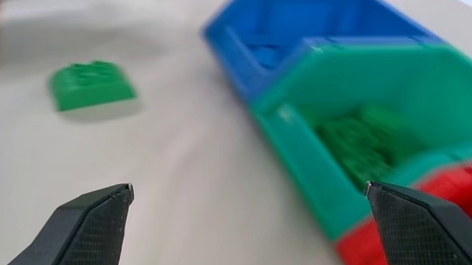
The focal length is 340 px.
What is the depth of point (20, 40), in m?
0.326
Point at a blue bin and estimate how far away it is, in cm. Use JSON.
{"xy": [255, 36], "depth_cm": 34.3}
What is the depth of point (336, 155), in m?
0.256
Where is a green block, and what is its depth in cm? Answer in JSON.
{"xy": [97, 82], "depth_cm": 26.9}
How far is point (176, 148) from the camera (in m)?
0.260
